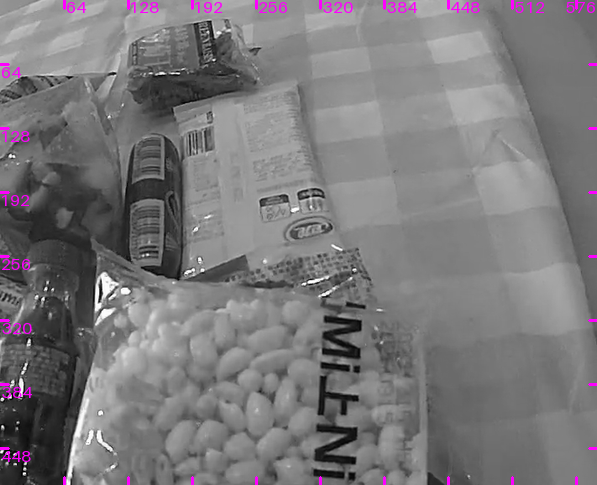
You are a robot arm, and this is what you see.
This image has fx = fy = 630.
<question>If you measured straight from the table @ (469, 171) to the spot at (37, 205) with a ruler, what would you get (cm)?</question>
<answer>~16.5 centimeters</answer>
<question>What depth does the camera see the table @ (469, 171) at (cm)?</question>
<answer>~24.6 centimeters</answer>
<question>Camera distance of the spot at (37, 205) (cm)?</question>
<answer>~20.6 centimeters</answer>
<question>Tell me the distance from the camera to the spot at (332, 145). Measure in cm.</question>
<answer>~27.2 centimeters</answer>
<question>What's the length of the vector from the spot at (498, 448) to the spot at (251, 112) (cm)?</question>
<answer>~18.3 centimeters</answer>
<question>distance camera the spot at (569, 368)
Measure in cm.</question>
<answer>~17.8 centimeters</answer>
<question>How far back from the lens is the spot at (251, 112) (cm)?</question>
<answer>~28.3 centimeters</answer>
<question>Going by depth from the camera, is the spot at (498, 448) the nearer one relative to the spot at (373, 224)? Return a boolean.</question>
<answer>True</answer>
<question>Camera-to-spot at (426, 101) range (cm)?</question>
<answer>~28.4 centimeters</answer>
